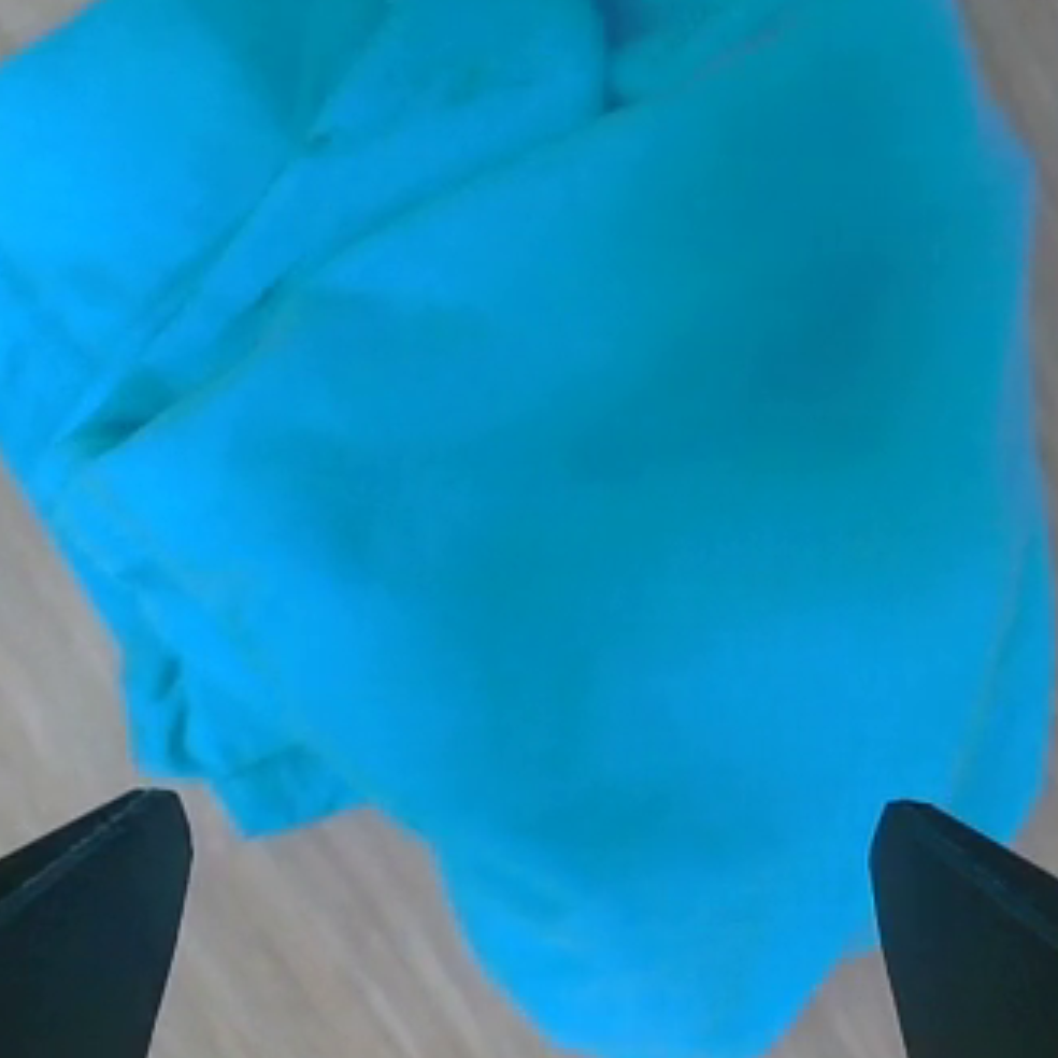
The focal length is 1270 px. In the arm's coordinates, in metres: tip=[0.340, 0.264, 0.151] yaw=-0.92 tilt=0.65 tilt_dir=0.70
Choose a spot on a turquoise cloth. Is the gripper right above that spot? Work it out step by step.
Turquoise cloth: at (479, 311)
Going straight down, the gripper lands at: (542, 675)
Gap right in the image ≈ -0.011 m
Gap up in the image ≈ 0.063 m
Image right, in the arm's axes = (cos(yaw), sin(yaw)) = (cos(-0.92), sin(-0.92)) = (0.606, -0.796)
Image up, in the arm's axes = (-sin(yaw), cos(yaw)) = (0.796, 0.606)
Move = gap right × image right + gap up × image up = -0.011 × (0.606, -0.796) + 0.063 × (0.796, 0.606) = (0.043, 0.047) m
Target = tip + move = (0.340, 0.264) + (0.043, 0.047) = (0.383, 0.311) m
Length of the move = √(0.043² + 0.047²) = 0.064 m
Lined up (within 0.02 m)? 0.064 ≥ 0.02, so no
